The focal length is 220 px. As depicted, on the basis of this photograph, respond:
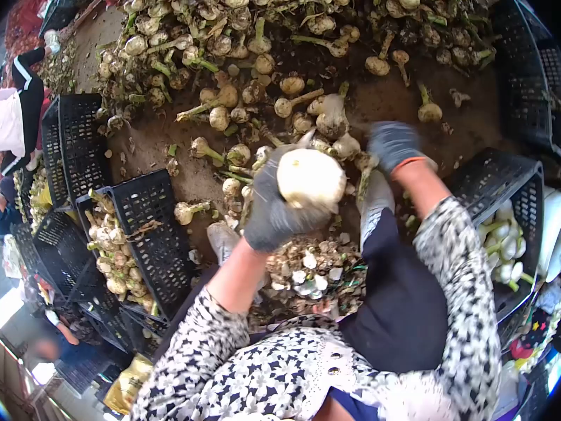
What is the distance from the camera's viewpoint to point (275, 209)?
204mm

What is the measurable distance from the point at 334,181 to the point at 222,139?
445mm

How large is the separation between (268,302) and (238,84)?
2.287ft

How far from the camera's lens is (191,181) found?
613 mm

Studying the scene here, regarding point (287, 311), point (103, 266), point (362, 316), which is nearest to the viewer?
point (362, 316)

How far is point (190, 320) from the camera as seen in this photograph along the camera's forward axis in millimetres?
257

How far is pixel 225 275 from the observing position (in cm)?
26.4

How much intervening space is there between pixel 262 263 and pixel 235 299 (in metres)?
0.063

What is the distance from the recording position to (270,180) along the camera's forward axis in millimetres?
213

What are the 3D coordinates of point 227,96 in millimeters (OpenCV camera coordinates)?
(-122, -268, 445)

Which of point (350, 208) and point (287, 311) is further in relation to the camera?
point (287, 311)

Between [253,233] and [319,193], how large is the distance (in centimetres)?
9.0

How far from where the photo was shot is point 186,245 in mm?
682

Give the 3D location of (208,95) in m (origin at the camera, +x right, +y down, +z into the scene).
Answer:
(-0.175, -0.284, 0.453)

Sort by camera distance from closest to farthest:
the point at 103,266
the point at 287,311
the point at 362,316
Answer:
the point at 362,316 < the point at 103,266 < the point at 287,311

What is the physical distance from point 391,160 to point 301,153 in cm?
19.8

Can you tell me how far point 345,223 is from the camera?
1.816ft

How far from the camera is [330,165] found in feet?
0.662

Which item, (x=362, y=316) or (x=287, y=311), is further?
(x=287, y=311)

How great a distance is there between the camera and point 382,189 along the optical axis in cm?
46.8

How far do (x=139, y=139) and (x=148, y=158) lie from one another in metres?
0.088

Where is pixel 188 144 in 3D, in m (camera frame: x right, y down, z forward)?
(-0.271, -0.196, 0.573)
